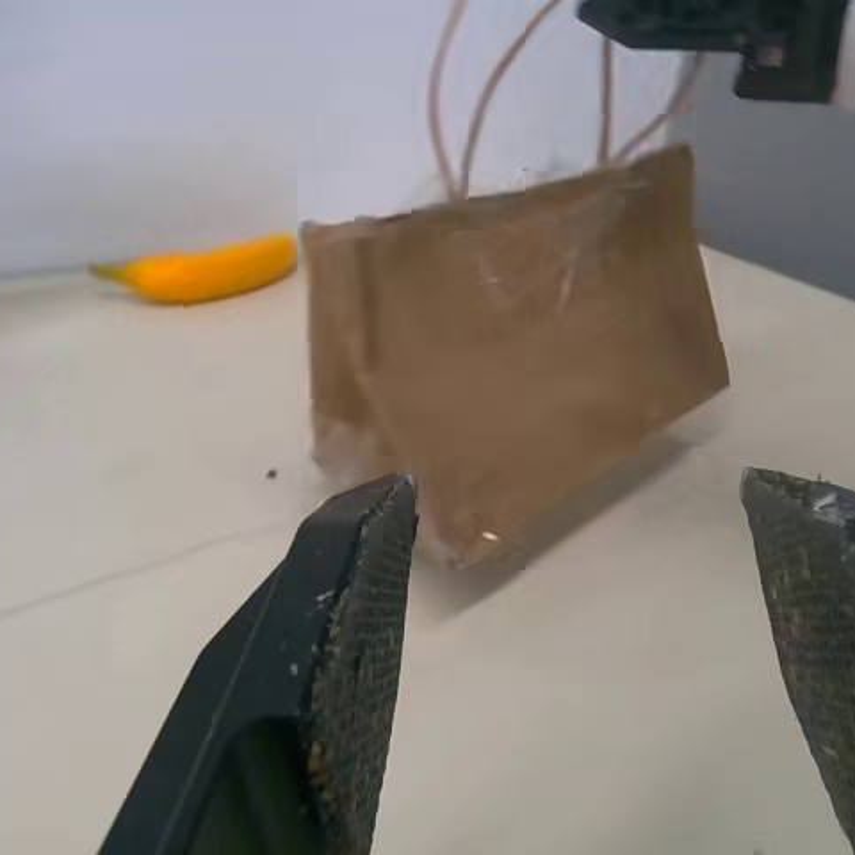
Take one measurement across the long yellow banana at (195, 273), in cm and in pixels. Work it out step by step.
Physical size ~ 3.7 cm
Opposite edges: (192, 253), (200, 301)
Apparent size = sqrt((200 - 192)**2 + (301 - 253)**2) = 49 px
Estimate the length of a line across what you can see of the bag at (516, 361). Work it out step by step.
Physical size ~ 13.1 cm
Opposite edges: (499, 195), (533, 524)
Apparent size = sqrt((533 - 499)**2 + (524 - 195)**2) = 331 px
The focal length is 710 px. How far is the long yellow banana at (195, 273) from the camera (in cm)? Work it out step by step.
Depth = focal length * physical size / apparent size = 710 * 3.7 / 49 = 53.6 cm
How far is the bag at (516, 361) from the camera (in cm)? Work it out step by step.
Depth = focal length * physical size / apparent size = 710 * 13.1 / 331 = 28.1 cm
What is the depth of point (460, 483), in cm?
26.9
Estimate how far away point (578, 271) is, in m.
0.301
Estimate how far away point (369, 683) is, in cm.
7.4
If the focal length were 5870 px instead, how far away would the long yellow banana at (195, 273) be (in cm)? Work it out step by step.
Depth = focal length * physical size / apparent size = 5870 * 3.7 / 49 = 443.2 cm
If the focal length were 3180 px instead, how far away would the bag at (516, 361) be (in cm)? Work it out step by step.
Depth = focal length * physical size / apparent size = 3180 * 13.1 / 331 = 125.9 cm
